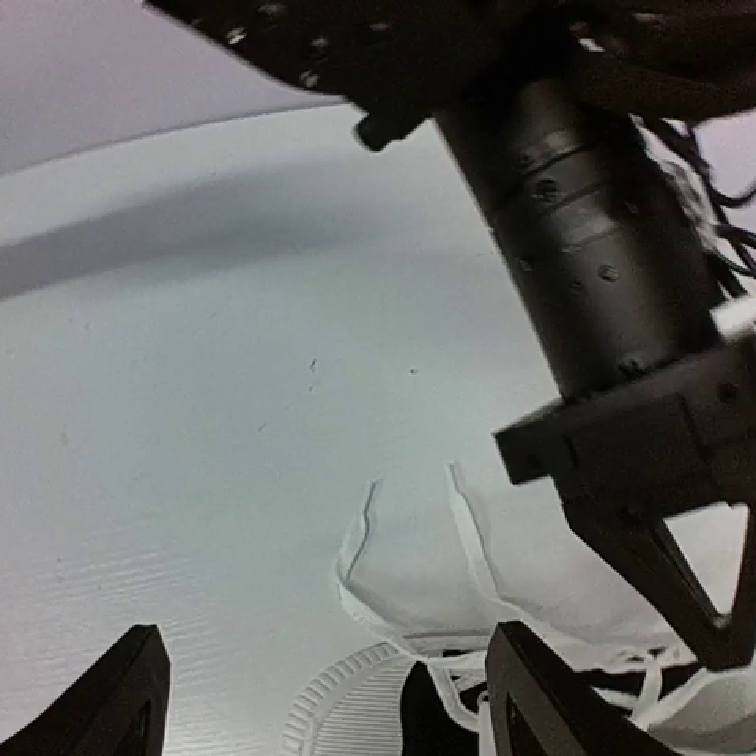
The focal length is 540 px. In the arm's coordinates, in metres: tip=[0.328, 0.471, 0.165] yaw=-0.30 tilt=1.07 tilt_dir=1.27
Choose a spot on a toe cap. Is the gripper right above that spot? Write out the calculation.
Toe cap: pixel (366, 711)
Where the gripper would land: (327, 686)
Error right in the picture ~ 0.016 m
Error up in the picture ~ -0.012 m
Picture right, in the arm's axes = (cos(yaw), sin(yaw)) = (cos(-0.30), sin(-0.30)) = (0.955, -0.296)
Picture up, in the arm's axes = (-sin(yaw), cos(yaw)) = (0.296, 0.955)
Move = error right * picture right + error up * picture up = 0.016 * (0.955, -0.296) + (-0.012) * (0.296, 0.955) = (0.012, -0.016) m
New position = tip + move = (0.328, 0.471) + (0.012, -0.016) = (0.340, 0.455) m
Length of the move = sqrt(0.012**2 + (-0.016)**2) = 0.02000 m
Lined up (within 0.02 m)? 0.02000 >= 0.02, so no
